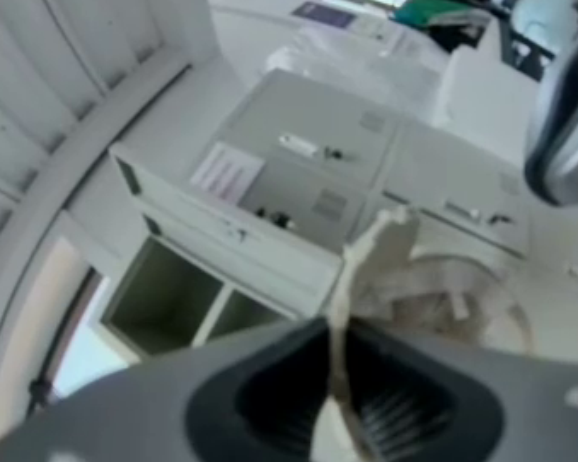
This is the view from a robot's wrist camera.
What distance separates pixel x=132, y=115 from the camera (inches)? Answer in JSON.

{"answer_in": 49.5}

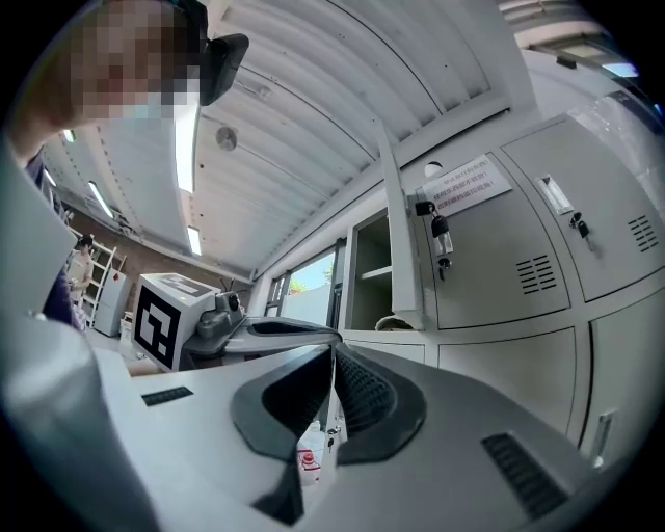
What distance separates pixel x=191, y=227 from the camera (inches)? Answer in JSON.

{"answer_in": 83.7}

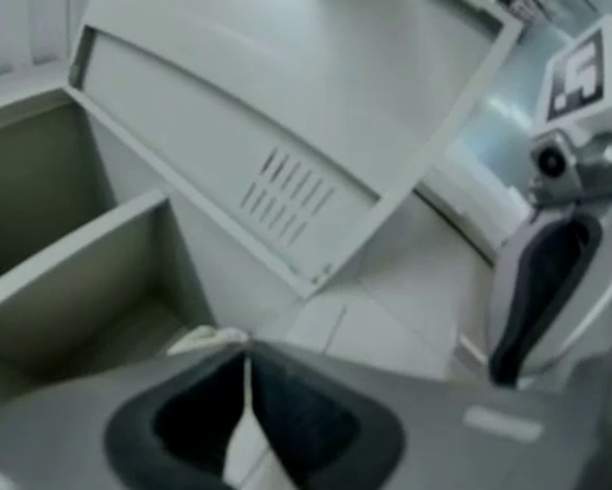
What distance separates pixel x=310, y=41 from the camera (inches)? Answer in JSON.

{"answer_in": 6.2}

